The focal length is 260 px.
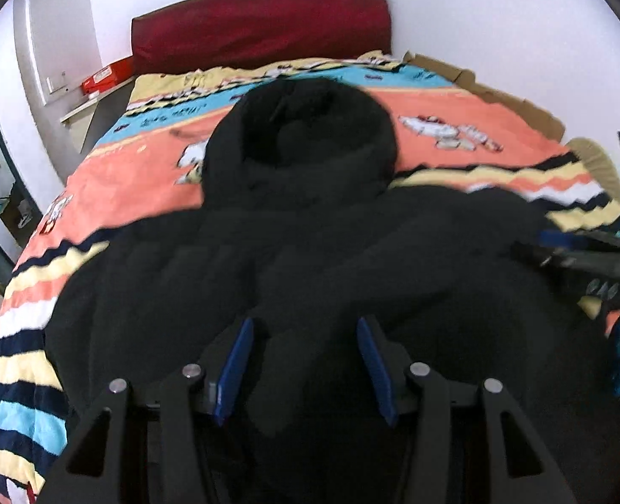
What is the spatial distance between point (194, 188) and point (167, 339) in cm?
30.5

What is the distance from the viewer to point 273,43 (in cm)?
102.9

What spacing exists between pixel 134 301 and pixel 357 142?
0.361m

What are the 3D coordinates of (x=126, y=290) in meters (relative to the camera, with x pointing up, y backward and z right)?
(-0.025, -0.142, -0.123)

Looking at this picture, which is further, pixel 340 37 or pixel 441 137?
pixel 340 37

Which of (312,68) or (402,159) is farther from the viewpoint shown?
(312,68)

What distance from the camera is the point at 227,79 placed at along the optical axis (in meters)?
0.964

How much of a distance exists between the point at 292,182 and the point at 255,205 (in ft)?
0.171

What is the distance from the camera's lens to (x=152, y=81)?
93.5cm

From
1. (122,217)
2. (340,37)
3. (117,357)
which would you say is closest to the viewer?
(117,357)

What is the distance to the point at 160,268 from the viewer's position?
159mm

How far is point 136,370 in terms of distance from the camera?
0.106 metres

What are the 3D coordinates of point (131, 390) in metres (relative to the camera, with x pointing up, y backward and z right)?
(-0.046, -0.062, -0.059)

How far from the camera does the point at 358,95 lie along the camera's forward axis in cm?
37.3

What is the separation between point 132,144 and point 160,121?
19.9 cm

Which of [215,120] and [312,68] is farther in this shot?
[312,68]

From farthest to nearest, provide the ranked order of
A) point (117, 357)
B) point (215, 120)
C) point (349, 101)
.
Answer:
point (215, 120) > point (349, 101) > point (117, 357)

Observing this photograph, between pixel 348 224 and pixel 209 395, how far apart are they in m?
0.181

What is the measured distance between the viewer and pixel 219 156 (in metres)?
0.281

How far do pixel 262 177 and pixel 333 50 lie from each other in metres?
1.342

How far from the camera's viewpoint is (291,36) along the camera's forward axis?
3.352ft

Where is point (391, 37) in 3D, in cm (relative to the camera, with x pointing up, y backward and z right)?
(132.1, -114.4, 51.2)

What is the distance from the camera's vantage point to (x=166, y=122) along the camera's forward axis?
702 millimetres
